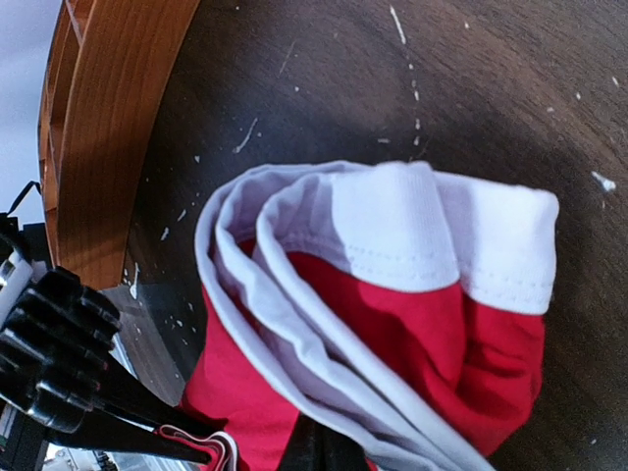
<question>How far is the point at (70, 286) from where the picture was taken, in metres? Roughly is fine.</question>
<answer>It's roughly 0.06 m from the lens.</answer>
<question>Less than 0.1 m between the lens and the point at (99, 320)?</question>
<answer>Yes.</answer>
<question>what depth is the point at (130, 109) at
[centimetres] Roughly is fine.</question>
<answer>Estimated at 14 cm.</answer>
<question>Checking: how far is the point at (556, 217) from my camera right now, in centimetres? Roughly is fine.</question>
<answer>6 cm, roughly.</answer>
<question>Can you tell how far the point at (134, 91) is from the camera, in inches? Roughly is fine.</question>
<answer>Estimated at 5 in.</answer>
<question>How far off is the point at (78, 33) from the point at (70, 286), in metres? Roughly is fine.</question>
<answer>I get 0.13 m.</answer>
